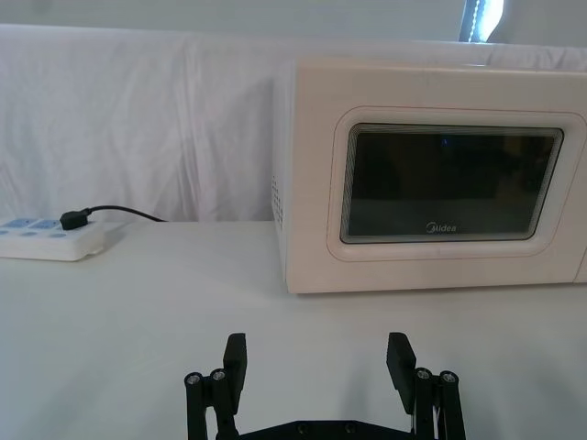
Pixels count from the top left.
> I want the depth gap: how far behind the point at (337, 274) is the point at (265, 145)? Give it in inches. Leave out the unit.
10.3
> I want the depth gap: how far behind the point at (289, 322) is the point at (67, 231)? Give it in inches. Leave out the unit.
4.7
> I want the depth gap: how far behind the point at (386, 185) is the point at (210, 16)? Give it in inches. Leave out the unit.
16.6
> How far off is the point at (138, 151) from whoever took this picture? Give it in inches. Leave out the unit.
24.8
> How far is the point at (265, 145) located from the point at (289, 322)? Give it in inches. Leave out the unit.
14.7
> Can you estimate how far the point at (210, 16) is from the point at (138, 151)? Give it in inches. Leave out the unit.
14.6
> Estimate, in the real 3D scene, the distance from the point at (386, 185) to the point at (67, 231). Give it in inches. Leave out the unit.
16.6
